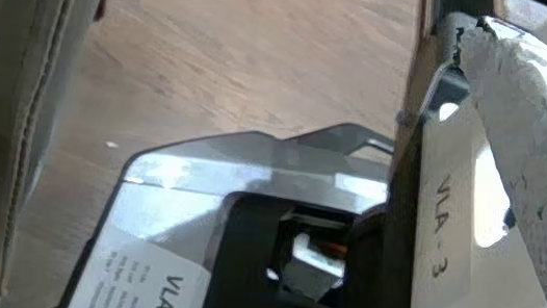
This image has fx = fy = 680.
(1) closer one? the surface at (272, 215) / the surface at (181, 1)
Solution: Between the surface at (272, 215) and the surface at (181, 1), the one more in the foreground is the surface at (272, 215).
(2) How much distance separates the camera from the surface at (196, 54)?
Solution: The surface at (196, 54) appears at a camera distance of 102.2cm.
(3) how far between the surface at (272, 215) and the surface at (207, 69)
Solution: The vector from the surface at (272, 215) to the surface at (207, 69) has a length of 44.6cm.
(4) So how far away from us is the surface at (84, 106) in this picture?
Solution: From where the picture was taken, the surface at (84, 106) is about 91.3cm away.
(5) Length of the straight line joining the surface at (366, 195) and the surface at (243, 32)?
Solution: The direct distance between the surface at (366, 195) and the surface at (243, 32) works out to 49.6cm.
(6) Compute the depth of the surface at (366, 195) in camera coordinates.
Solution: Measured from the camera, the surface at (366, 195) is 65.6cm away.
